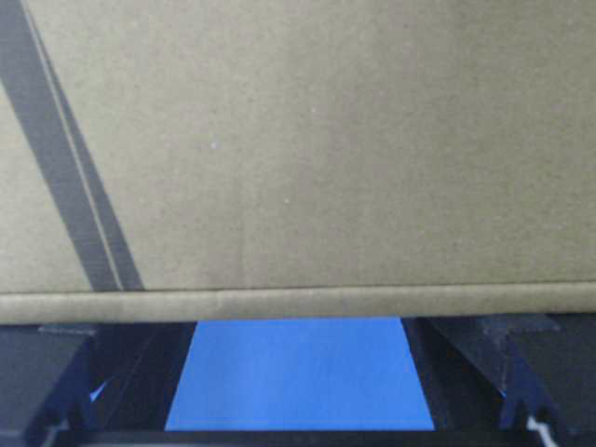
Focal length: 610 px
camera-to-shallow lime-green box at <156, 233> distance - not in frame
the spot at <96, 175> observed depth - 3.3 inches
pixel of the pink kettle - not in this picture
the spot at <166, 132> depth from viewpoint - 3.2 inches
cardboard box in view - yes
